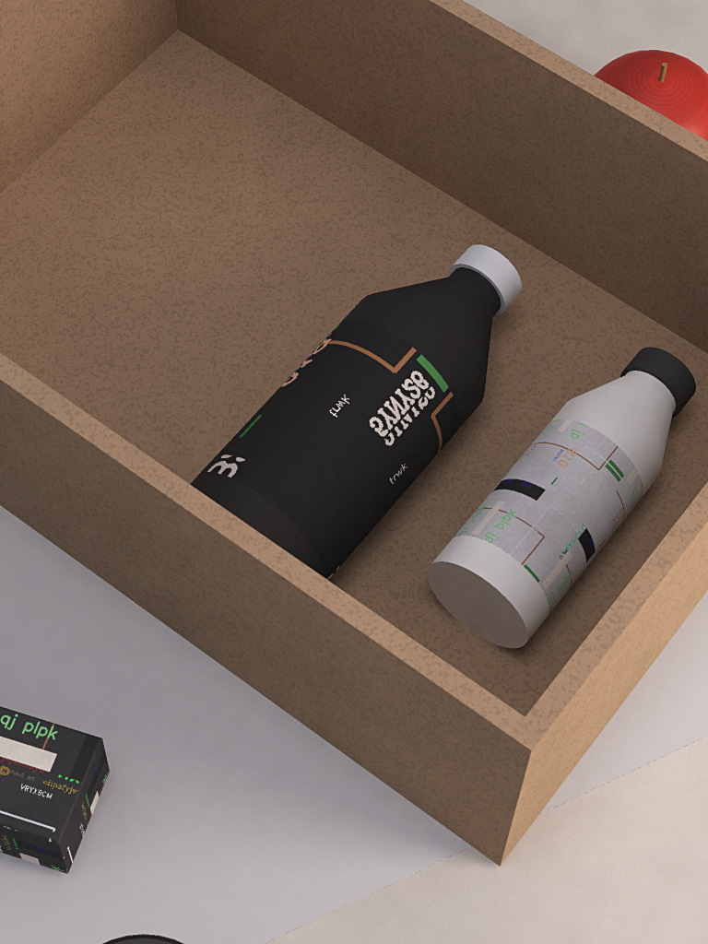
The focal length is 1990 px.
Q: Do you think point <161, 549> or point <306, 216> is closer to the camera?
A: point <161, 549>
Q: Do you think point <100, 515> or point <375, 91> is closer to the camera?
A: point <100, 515>
Q: What is the depth value of the bottle at <364, 413>, in millimeters? Number only.
A: 796
Q: Where along the depth axis is point <685, 79>, counting from the camera, in millimeters? Number only.
A: 894
Q: Please report the distance between the lens and point <246, 469>. (in millimeters) Number only.
A: 781
